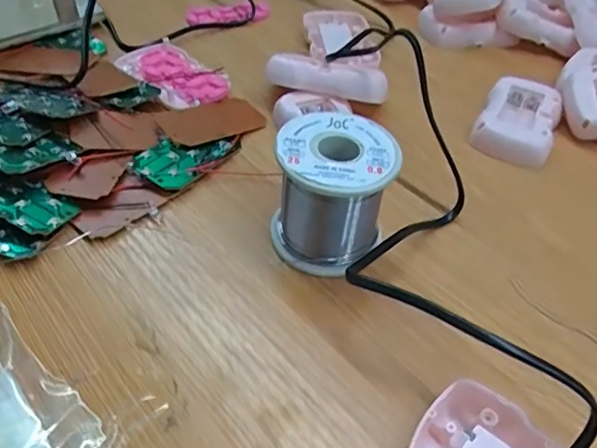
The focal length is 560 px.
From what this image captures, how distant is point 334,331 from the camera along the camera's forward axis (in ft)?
0.928

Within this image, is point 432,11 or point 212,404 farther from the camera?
point 432,11

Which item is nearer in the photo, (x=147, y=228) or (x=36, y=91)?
(x=147, y=228)

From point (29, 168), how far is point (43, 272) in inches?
2.62

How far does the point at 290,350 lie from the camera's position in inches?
10.66

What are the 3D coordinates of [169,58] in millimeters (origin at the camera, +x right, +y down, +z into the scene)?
(-102, -131, 445)

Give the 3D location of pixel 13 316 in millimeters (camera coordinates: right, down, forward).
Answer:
(-142, 46, 279)

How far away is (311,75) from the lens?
1.277 feet

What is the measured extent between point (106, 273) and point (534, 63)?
0.409m

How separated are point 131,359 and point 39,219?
10.3 centimetres

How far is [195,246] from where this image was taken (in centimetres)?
31.2

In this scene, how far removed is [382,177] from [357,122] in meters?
0.042

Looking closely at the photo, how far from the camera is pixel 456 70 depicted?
19.72 inches

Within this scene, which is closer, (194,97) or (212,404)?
(212,404)

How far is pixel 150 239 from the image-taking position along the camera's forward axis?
315 millimetres

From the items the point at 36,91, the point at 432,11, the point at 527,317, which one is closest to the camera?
the point at 527,317

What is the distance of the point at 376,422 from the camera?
0.249m

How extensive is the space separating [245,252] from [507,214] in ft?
0.531

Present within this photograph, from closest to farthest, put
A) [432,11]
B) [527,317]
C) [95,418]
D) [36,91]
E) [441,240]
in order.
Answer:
[95,418] → [527,317] → [441,240] → [36,91] → [432,11]

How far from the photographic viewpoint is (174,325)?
0.275 meters

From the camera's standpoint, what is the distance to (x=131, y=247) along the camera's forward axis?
312 mm

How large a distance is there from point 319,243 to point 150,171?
113mm

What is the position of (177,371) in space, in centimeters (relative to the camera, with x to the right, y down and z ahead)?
(-5.5, 6.8, 25.7)
